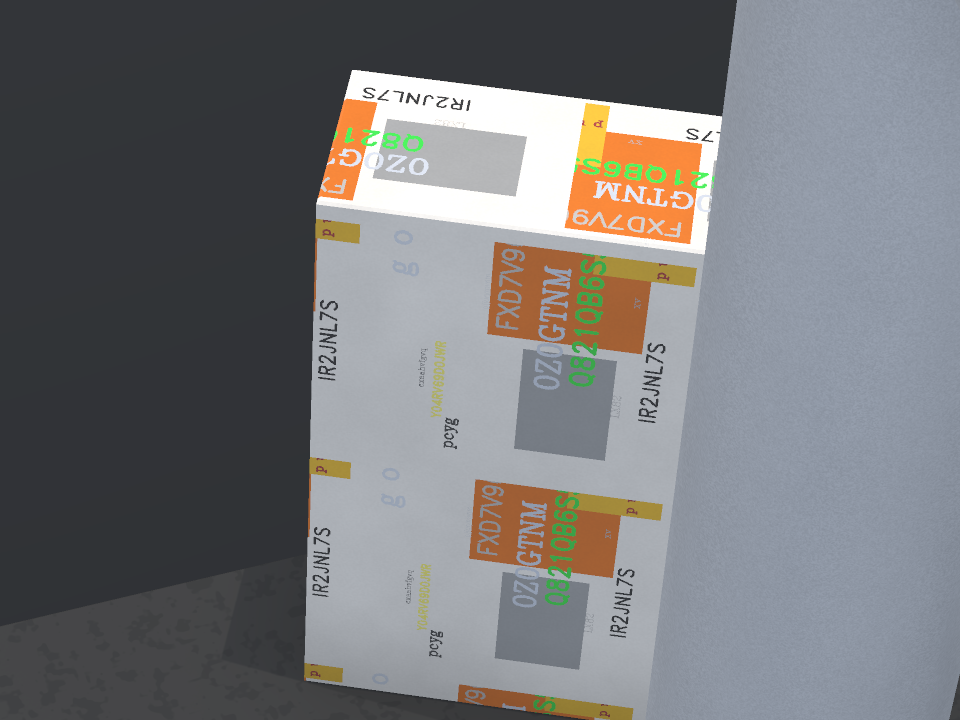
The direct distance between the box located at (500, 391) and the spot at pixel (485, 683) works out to 0.126 m.
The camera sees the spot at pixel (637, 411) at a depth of 0.831 m.
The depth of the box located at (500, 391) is 0.833 m.
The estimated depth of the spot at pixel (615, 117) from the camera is 0.828 m.
